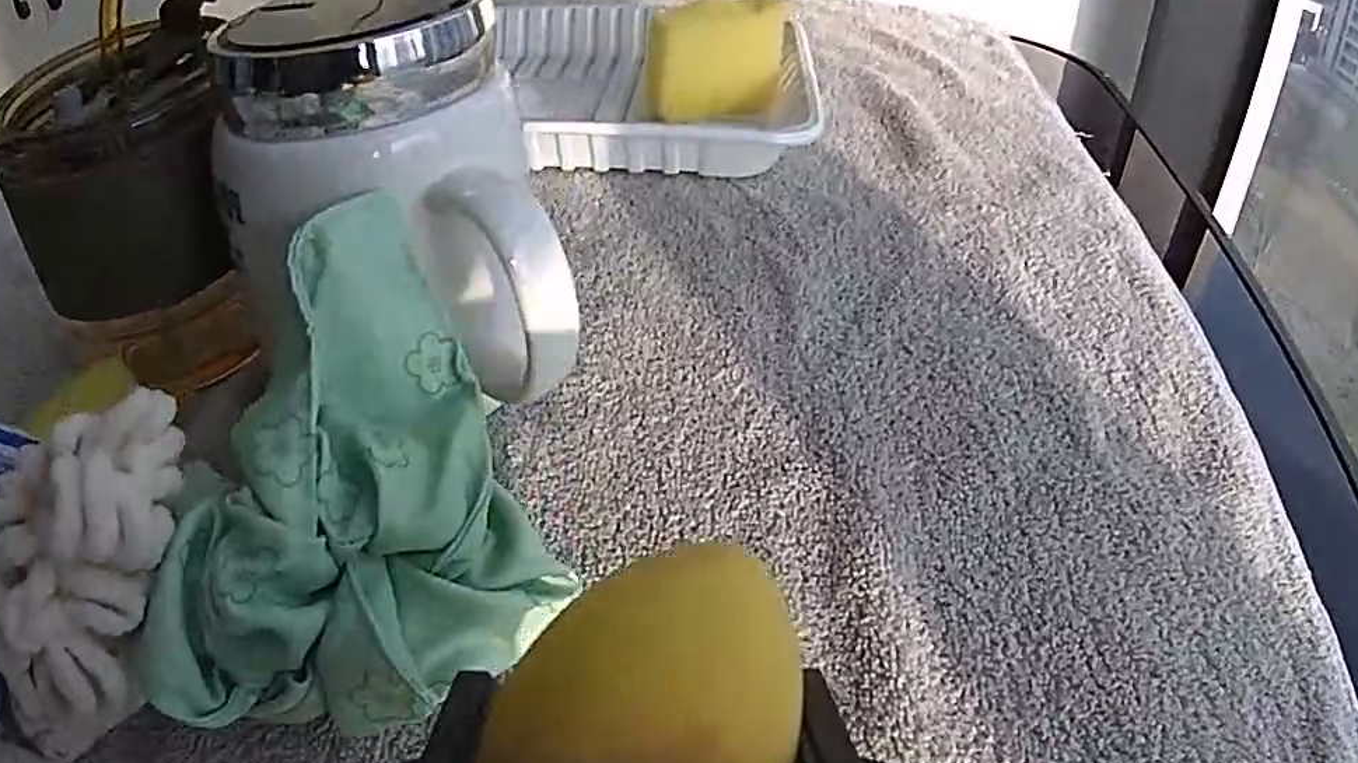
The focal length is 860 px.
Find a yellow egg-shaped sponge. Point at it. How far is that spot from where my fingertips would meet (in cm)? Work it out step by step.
Where the fingertips would meet: pixel (641, 712), depth ≈ 12.9 cm
Yellow egg-shaped sponge: pixel (634, 759), depth ≈ 8.9 cm
Ahead = object depth - fingertip depth = 8.9 - 12.9 = -4.0 cm
Right of the fingertips ≈ -0.1 cm
Down from the fingertips ≈ -0.6 cm
Straight-line distance = √(ahead² + right² + down²) = √((-4.0)² + (-0.1)² + (-0.6)²) = 4.0 cm
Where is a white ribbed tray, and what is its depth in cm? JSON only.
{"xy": [573, 56], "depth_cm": 47.6}
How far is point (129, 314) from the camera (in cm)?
22.8
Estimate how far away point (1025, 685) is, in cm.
18.9
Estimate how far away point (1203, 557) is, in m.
0.214
